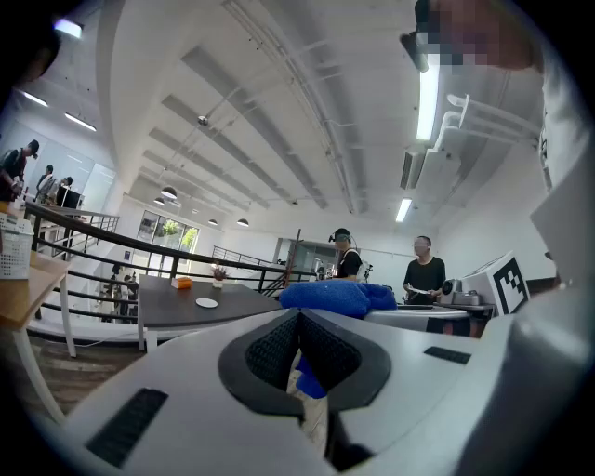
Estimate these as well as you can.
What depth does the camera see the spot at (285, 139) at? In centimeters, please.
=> About 266.5 centimeters from the camera.
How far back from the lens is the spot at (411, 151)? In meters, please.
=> Looks like 1.403 meters.
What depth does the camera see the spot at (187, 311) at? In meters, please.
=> That's 0.653 meters.
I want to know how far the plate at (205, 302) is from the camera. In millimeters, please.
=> Close to 860 millimeters.
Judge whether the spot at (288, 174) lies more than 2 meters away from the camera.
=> yes
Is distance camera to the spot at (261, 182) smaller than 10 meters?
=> yes
